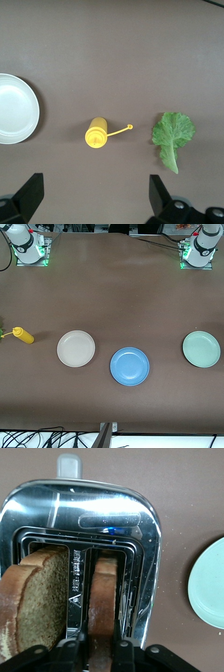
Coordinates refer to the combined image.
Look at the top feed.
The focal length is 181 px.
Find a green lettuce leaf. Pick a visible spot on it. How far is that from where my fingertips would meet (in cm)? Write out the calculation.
Where the fingertips would meet: at (98, 178), depth ≈ 16.4 cm
Green lettuce leaf: at (173, 136), depth ≈ 50.4 cm
Ahead = object depth - fingertip depth = 50.4 - 16.4 = 34.0 cm
Right of the fingertips ≈ 18.7 cm
Down from the fingertips ≈ 0.5 cm
Total distance = √(ahead² + right² + down²) = √(34.0² + 18.7² + 0.5²) = 38.8 cm
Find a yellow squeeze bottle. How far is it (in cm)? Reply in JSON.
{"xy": [96, 133], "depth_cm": 37.9}
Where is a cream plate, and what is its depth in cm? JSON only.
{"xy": [3, 108], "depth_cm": 51.8}
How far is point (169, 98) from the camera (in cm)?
51.0
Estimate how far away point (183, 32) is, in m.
0.48
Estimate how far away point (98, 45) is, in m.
0.49
